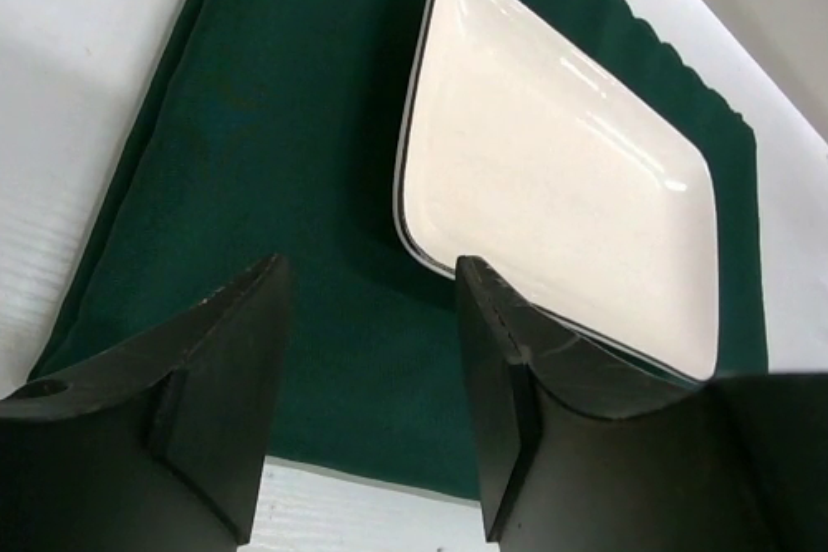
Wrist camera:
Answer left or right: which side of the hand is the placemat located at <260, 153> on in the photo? left
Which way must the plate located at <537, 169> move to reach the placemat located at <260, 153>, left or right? left
